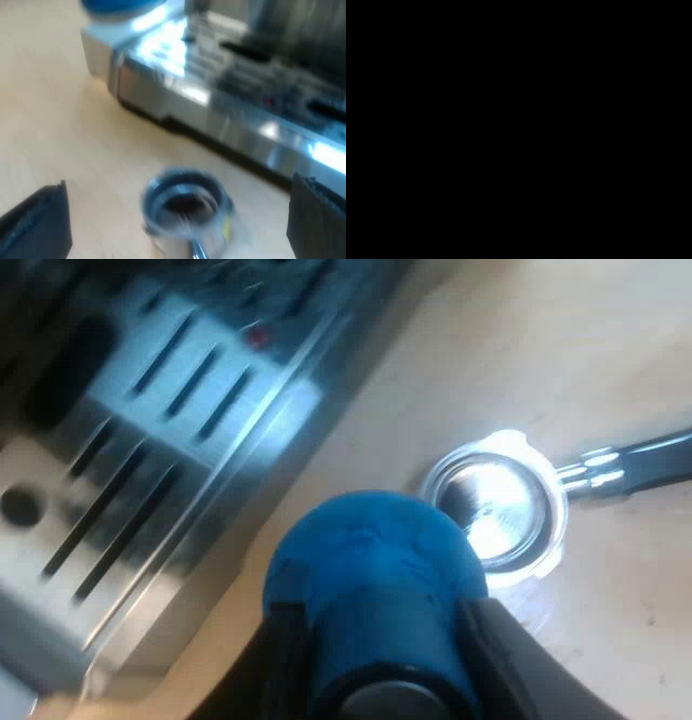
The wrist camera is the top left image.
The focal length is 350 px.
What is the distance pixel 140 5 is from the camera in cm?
17.8

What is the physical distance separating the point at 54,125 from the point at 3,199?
3.61 inches

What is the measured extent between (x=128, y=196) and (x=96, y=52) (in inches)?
6.96

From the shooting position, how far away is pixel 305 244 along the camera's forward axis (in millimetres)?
97

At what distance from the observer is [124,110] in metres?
0.38

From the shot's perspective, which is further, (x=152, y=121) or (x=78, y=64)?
(x=78, y=64)

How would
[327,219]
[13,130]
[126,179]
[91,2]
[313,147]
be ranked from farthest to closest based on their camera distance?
[13,130] > [126,179] > [313,147] > [91,2] > [327,219]

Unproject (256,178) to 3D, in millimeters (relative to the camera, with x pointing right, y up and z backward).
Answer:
(72, -43, -305)

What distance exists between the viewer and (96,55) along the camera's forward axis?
0.39 m

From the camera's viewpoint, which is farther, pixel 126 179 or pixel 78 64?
pixel 78 64

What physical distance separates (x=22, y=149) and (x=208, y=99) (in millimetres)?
179

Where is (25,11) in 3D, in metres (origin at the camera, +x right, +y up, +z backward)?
(-0.226, 0.182, -0.555)

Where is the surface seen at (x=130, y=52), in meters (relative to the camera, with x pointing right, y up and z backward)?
(-0.042, 0.076, -0.353)

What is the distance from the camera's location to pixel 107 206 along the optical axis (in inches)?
11.26

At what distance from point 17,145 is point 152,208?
6.41 inches

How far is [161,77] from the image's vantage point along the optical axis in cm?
32.4

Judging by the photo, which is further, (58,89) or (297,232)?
(58,89)

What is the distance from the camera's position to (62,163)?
321mm

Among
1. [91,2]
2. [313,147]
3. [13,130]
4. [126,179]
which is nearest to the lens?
[91,2]

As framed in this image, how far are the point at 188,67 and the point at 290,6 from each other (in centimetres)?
11.3

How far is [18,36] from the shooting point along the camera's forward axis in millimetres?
495

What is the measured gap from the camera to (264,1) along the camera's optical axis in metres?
0.35

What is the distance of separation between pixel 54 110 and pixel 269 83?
21.9cm
